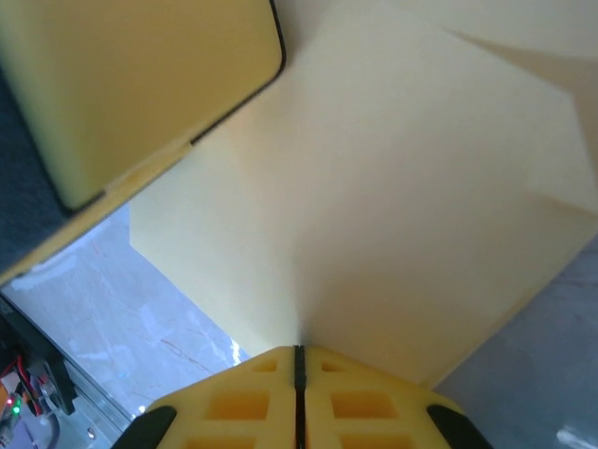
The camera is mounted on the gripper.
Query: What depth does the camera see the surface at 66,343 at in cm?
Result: 24.7
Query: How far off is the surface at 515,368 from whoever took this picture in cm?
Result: 6.1
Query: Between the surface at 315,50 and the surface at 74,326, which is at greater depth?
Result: surface at 74,326
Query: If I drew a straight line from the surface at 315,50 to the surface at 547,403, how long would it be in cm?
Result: 6.9
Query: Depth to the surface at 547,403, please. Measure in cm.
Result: 6.0
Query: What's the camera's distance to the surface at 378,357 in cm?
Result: 7.9
